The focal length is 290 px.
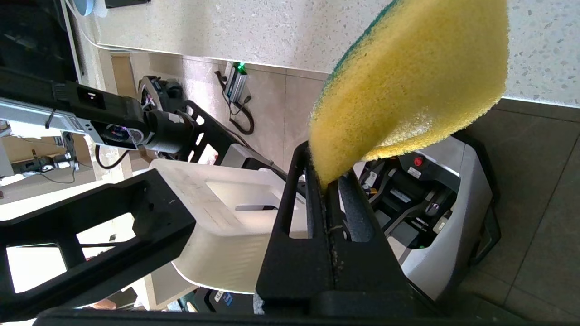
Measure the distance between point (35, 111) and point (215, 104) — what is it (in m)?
1.772

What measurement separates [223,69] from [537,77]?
6.528ft

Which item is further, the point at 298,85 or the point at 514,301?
the point at 298,85

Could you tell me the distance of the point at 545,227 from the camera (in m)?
0.932

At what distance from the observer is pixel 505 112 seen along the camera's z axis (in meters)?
0.947

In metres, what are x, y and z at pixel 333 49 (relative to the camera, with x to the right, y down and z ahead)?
(0.050, -0.136, 0.349)

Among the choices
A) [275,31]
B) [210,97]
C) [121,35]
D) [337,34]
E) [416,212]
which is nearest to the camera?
[337,34]

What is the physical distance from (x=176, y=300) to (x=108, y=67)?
53.73 inches

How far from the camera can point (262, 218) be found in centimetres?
33.6

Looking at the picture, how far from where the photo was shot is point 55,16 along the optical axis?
3.750 ft

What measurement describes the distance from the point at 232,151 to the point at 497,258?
1.043 m

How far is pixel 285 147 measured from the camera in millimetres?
1734

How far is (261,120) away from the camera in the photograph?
1.837 meters

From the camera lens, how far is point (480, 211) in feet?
2.763

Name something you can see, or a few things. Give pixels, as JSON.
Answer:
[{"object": "sponge", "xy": [408, 86]}]

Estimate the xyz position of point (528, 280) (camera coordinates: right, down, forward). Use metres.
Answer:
(0.810, 0.406, 0.987)

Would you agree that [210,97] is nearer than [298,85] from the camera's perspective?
No

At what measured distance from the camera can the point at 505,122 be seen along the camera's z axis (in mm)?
952
